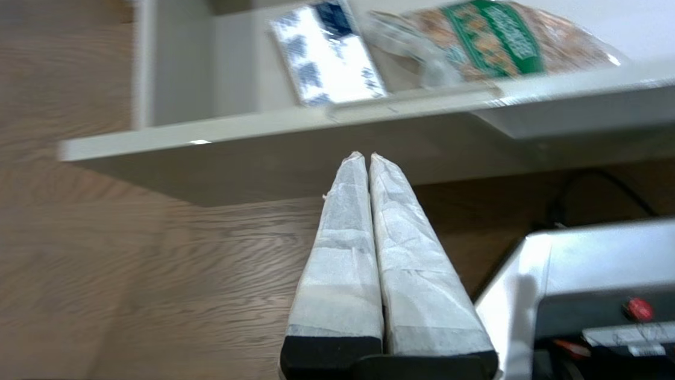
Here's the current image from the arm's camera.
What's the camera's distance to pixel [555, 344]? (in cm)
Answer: ~55.7 cm
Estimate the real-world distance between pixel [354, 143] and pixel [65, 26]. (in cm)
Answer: ~123.2 cm
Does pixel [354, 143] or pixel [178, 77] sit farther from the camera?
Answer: Pixel [178, 77]
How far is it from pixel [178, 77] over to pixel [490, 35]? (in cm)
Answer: ~35.6 cm
